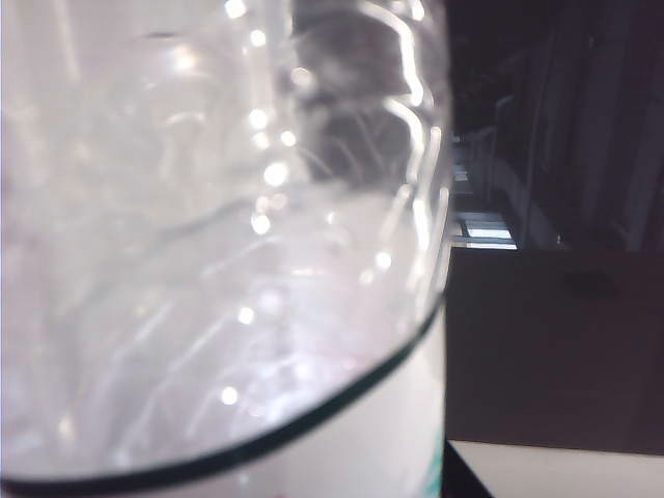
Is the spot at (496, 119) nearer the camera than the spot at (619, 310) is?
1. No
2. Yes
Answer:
2. Yes
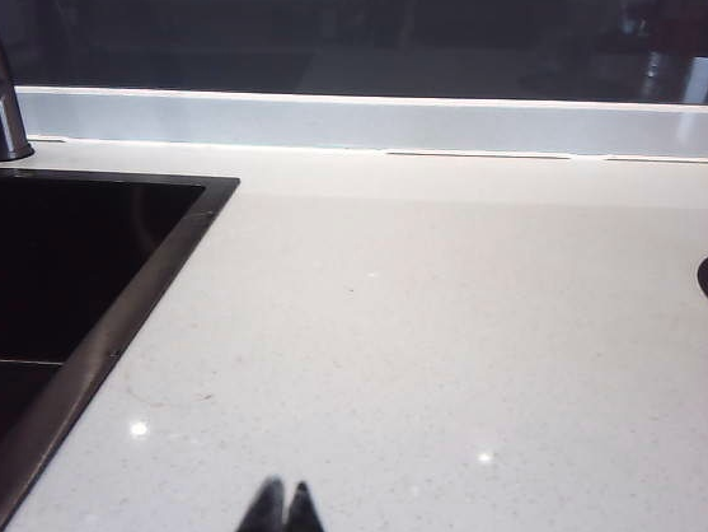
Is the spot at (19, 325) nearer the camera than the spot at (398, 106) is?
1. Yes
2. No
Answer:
1. Yes
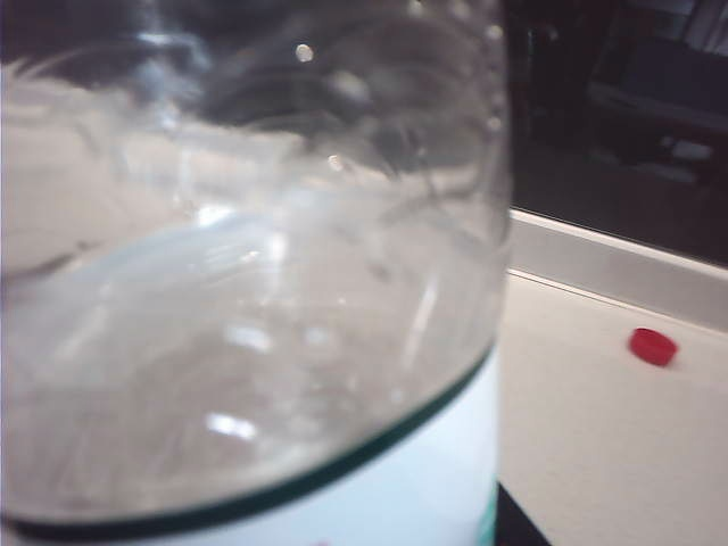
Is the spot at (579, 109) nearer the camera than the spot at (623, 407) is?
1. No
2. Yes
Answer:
1. No
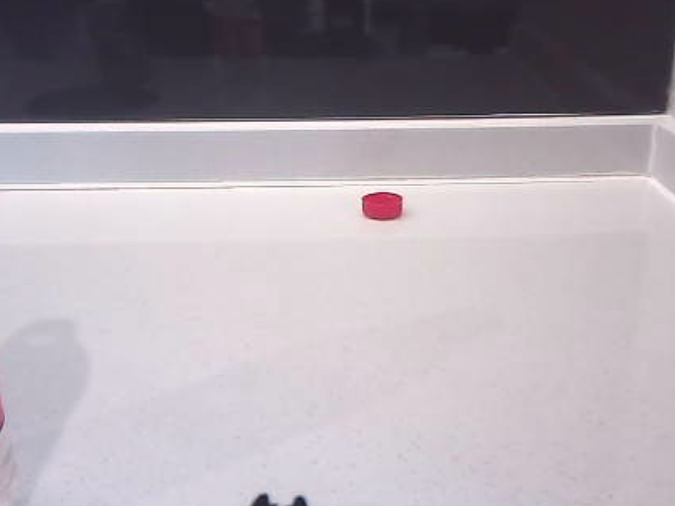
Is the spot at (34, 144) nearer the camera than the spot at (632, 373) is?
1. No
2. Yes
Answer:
1. No
